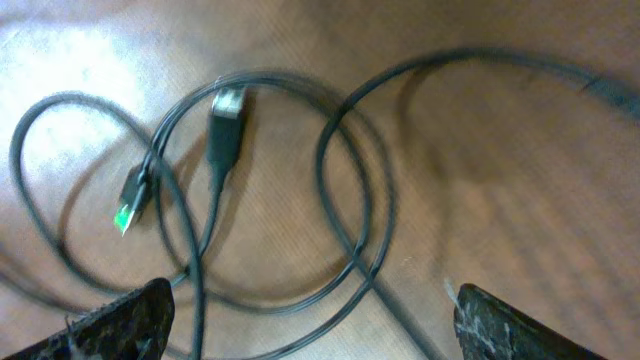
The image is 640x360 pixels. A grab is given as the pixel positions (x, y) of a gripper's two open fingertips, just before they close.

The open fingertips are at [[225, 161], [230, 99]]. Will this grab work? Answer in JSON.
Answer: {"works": false, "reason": "finger_hits_object"}

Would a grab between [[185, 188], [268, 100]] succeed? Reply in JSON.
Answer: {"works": false, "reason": "slips"}

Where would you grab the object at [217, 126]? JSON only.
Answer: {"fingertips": [[171, 131], [283, 161]]}

